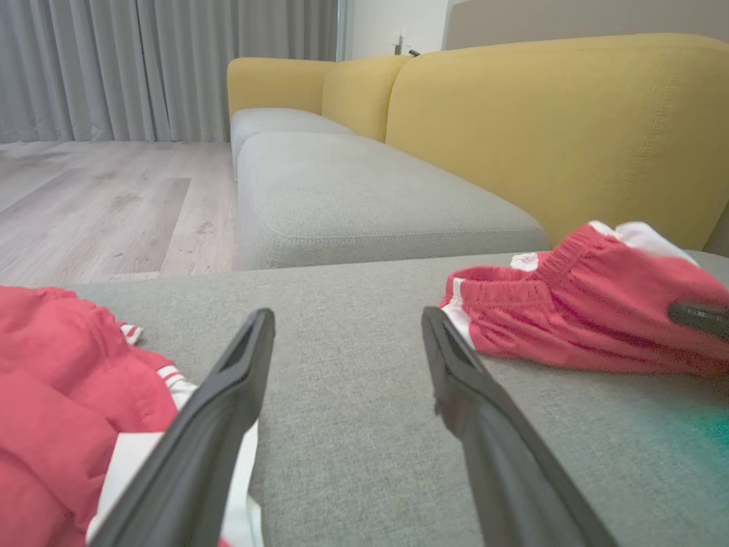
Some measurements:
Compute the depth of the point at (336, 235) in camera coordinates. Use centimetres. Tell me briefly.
The distance from the camera to the point at (336, 235) is 59cm.
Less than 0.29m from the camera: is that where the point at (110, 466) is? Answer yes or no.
Yes.
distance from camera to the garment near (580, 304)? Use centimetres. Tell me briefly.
Along the camera's viewing axis, the garment near (580, 304) is 25cm out.
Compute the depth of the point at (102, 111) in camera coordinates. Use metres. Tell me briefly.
The point at (102, 111) has a depth from the camera of 2.88m.
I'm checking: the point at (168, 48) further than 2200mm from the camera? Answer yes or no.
Yes.
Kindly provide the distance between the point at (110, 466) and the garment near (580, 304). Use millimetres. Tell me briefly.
The 3D distance between the point at (110, 466) and the garment near (580, 304) comes to 276mm.
